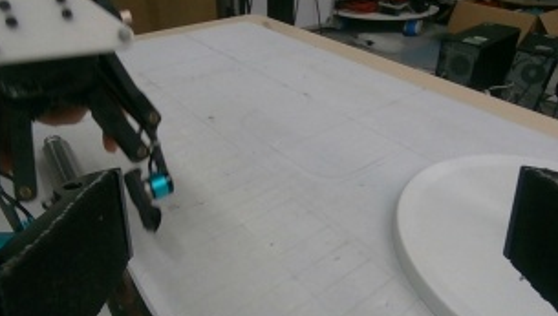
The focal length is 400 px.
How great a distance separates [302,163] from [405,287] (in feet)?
0.47

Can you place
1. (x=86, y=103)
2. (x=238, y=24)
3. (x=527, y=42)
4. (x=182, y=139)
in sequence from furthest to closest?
(x=527, y=42), (x=238, y=24), (x=182, y=139), (x=86, y=103)

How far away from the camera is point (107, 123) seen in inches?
8.88

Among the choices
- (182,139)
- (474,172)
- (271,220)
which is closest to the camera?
(271,220)

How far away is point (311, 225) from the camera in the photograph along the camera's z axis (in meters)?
0.28

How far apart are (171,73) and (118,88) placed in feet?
1.00

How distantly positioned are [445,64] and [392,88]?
133.8 cm

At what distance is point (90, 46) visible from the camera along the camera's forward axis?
0.591ft

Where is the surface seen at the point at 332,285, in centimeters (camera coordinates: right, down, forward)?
(3.2, 7.7, 23.9)

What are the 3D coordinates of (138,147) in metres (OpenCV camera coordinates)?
(-0.082, -0.006, 0.231)

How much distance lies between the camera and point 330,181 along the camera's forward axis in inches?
12.86

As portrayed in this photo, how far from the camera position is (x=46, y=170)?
1.106 feet

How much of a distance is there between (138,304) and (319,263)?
112 millimetres

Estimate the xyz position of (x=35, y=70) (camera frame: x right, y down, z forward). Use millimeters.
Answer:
(-124, -45, 201)

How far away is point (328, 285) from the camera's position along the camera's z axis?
23.9 cm

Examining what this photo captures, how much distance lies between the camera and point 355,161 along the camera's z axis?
0.35 m

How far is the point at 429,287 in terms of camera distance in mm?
224

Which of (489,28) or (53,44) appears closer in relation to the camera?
(53,44)

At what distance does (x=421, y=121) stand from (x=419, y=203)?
155mm

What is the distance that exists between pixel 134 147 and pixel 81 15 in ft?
0.26

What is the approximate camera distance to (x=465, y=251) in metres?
0.25

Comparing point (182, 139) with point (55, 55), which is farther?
point (182, 139)

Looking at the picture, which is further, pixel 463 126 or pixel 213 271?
pixel 463 126
